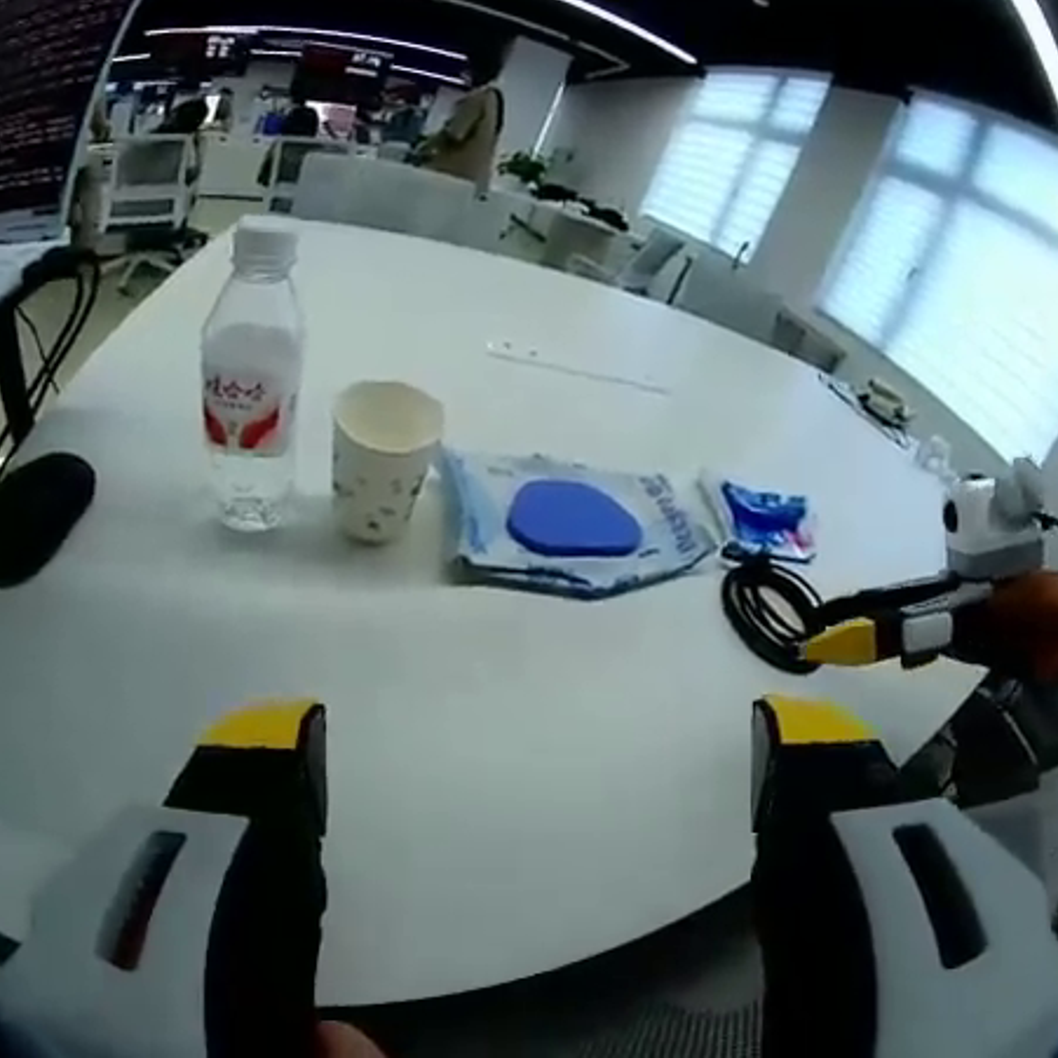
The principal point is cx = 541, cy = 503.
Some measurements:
Question: In the camera's frame, with x right, y down, z forward, what is the (x, y, z) position of the white paper cup in meters?
Answer: -0.084, -0.038, 0.263

Question: so where's the blue tissue pack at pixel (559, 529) relative to the camera? x, y, z please, in meters, axes x right, y down, z forward.
Answer: 0.013, 0.025, 0.346

